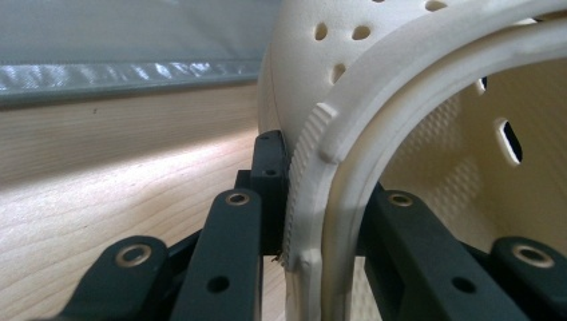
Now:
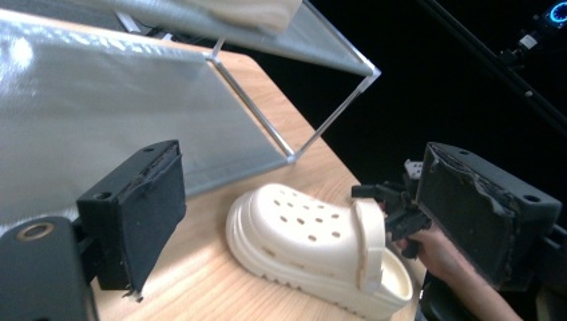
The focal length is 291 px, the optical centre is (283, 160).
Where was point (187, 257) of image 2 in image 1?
[244, 134]
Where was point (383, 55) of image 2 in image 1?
out of view
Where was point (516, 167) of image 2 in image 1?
out of view
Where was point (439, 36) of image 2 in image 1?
out of view
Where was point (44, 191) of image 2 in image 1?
[125, 45]
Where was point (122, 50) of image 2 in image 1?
out of view
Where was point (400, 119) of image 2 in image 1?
hidden
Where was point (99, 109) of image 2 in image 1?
out of view
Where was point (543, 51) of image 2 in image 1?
out of view
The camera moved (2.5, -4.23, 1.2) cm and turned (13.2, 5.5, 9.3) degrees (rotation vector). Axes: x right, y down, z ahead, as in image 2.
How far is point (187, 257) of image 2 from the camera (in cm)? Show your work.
In image 1: (244, 134)
Lens distortion: small
Without the rotation = (244, 134) rotated by (-13.2, -5.5, -9.3) degrees = (216, 210)
Disparity in y = 210 - 257 = -47 px
Pixels from centre = 210 - 160 = 50 px
Depth = (focal length · move down - pixels from centre · move ahead) / disparity = (291 · (-4.23) - 50 · 1.2) / (-47) = (-1230.93 - 60) / (-47) = -1290.93 / (-47) = 27.5 cm
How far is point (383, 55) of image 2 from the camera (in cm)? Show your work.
In image 1: out of view, so can't triangulate
Estimated depth ≈ 115.4 cm
